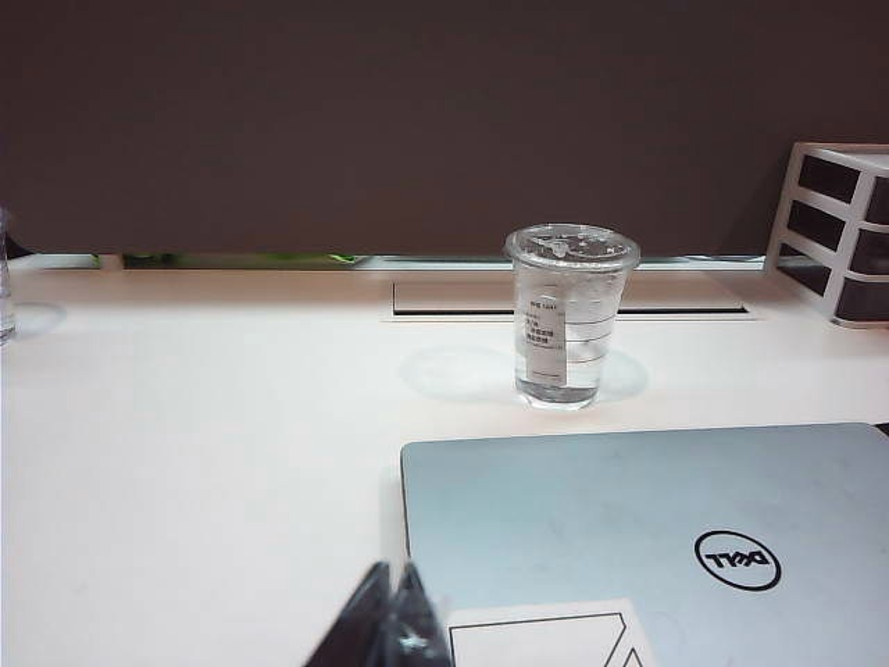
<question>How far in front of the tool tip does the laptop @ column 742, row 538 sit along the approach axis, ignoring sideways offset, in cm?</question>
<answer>Around 17.2 cm.</answer>
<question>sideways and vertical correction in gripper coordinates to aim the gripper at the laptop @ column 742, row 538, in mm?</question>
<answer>Right by 155 mm, down by 170 mm.</answer>
